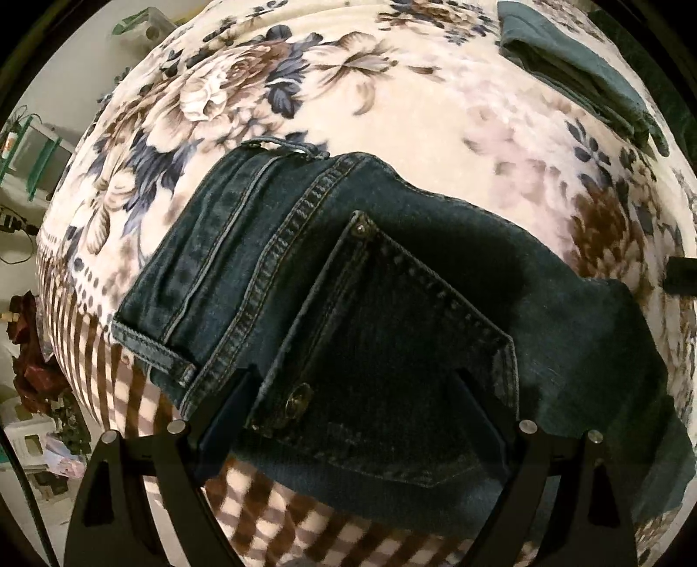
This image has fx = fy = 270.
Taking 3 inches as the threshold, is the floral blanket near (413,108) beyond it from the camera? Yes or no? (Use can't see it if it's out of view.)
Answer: Yes
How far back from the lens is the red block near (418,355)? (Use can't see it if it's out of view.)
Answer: can't see it
